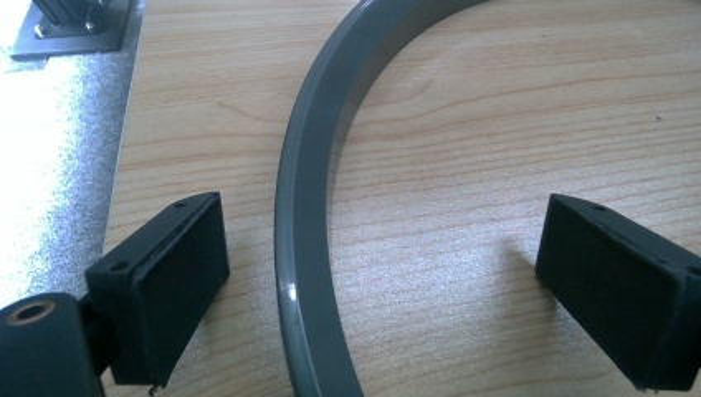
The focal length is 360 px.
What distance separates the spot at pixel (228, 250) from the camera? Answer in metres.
Depth: 0.104 m.
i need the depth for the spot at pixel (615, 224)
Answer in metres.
Looks like 0.072 m.
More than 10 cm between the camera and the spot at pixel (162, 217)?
No
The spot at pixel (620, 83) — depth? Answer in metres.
I'd estimate 0.132 m.
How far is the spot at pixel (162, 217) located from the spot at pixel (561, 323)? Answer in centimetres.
Around 10.2 cm.
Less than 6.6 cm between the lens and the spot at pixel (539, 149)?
No
